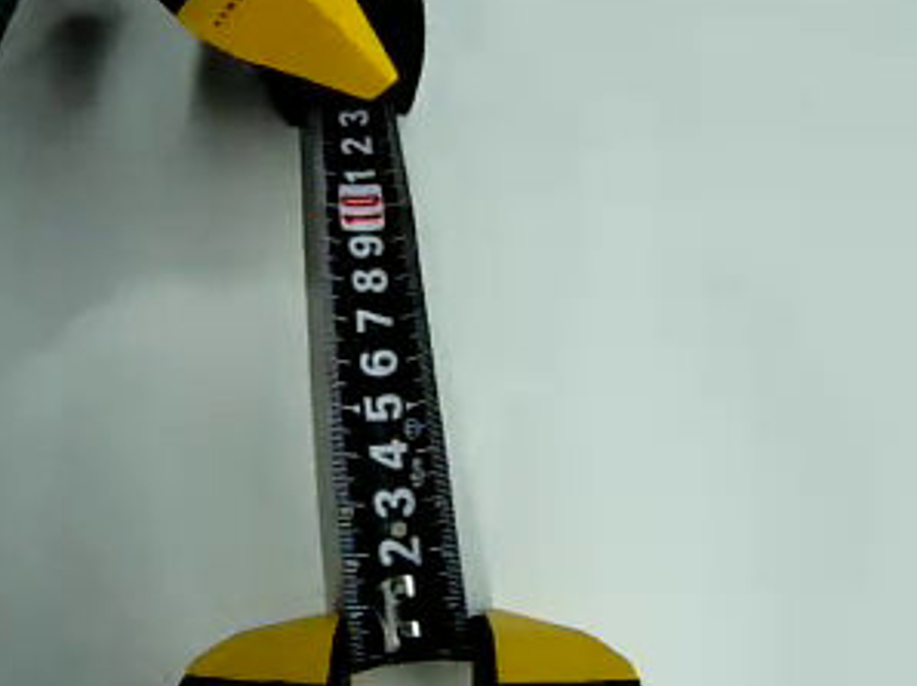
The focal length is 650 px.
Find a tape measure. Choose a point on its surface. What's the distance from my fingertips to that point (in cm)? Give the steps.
Where the fingertips would meet: at (432, 589), depth ~ 12.5 cm
Tape measure: at (401, 601), depth ~ 10.7 cm
Ahead = object depth - fingertip depth = 10.7 - 12.5 = -1.8 cm
Right of the fingertips ~ -0.6 cm
Down from the fingertips ~ -0.6 cm
Straight-line distance = sqrt(ahead**2 + right**2 + down**2) = sqrt((-1.8)**2 + (-0.6)**2 + (-0.6)**2) = 2.0 cm
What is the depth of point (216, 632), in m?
0.124
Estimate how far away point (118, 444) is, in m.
0.141
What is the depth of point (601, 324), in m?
0.153
